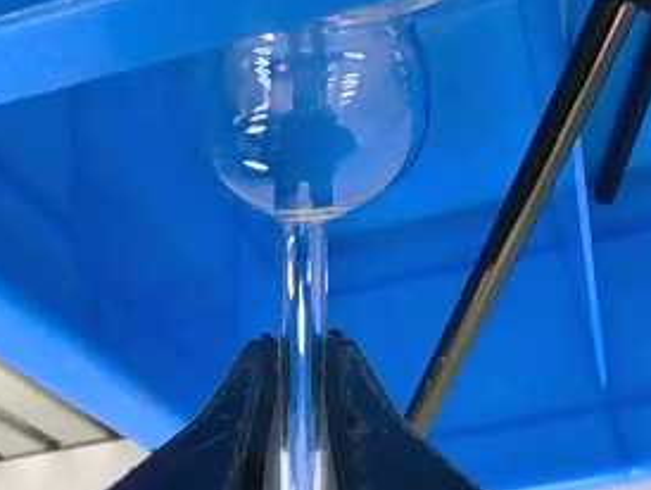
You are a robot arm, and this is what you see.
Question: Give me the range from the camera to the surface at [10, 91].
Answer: The surface at [10, 91] sits about 9 centimeters away.

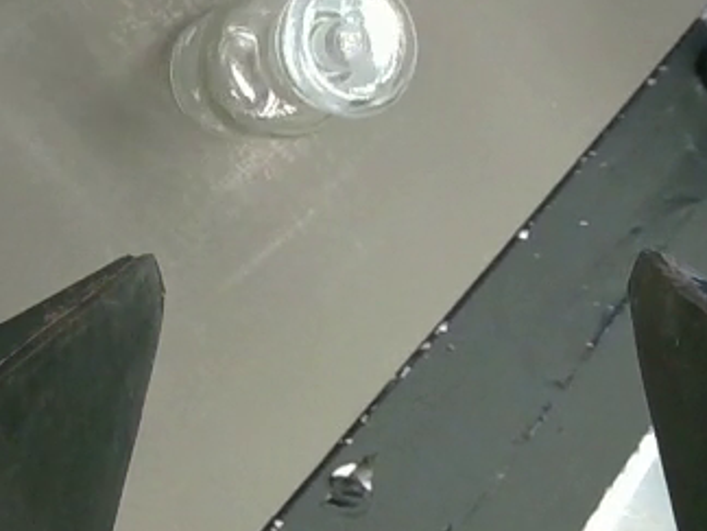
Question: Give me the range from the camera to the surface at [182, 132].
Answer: The surface at [182, 132] sits about 28 centimeters away.

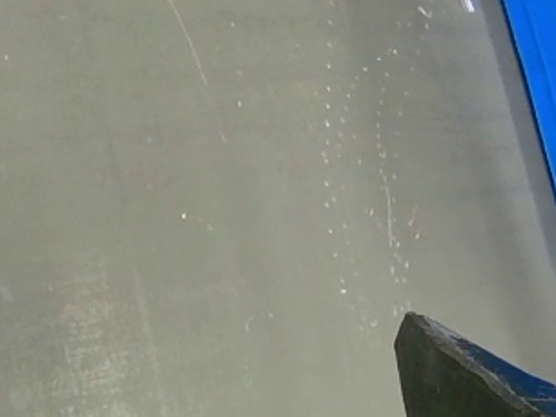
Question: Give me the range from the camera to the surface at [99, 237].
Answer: The surface at [99, 237] sits about 34 centimeters away.

